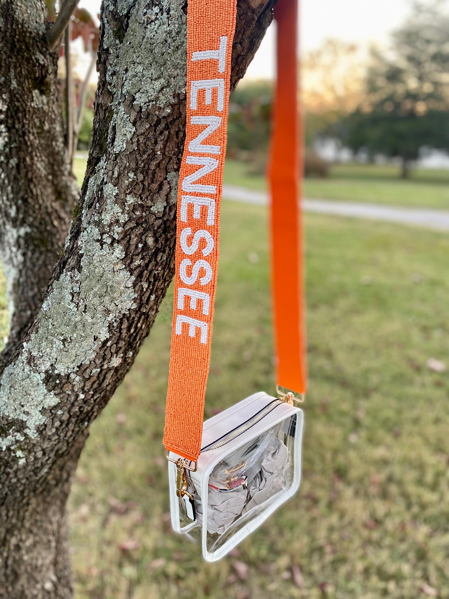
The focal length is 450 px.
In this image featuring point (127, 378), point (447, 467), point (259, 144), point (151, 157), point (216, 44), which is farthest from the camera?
point (259, 144)

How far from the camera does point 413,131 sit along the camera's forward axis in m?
22.3

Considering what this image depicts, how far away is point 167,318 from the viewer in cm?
106

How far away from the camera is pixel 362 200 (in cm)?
1256

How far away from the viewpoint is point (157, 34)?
0.76m

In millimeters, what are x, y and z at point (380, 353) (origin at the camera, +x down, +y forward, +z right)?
(483, 3992, 1390)

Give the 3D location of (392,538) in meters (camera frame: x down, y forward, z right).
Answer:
(1.22, 2.29, 0.86)

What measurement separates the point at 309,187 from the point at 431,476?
46.4ft

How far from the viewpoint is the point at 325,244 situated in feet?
23.9

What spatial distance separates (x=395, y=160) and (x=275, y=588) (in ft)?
91.4

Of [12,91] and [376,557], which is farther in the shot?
[376,557]

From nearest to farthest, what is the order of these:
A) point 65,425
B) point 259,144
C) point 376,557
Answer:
point 65,425 < point 376,557 < point 259,144

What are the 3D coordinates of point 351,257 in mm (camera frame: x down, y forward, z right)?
(-606, 6512, 1855)

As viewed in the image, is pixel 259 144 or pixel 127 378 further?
pixel 259 144

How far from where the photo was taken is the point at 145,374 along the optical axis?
3.72 m

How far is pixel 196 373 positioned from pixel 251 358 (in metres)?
3.13

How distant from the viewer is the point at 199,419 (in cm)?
83

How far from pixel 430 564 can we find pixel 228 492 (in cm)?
177

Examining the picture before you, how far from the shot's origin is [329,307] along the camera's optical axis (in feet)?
16.1

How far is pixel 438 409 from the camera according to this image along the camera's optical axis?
127 inches

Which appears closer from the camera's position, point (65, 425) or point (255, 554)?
point (65, 425)

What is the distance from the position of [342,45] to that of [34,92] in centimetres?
2403

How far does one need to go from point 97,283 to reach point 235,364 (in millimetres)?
3007
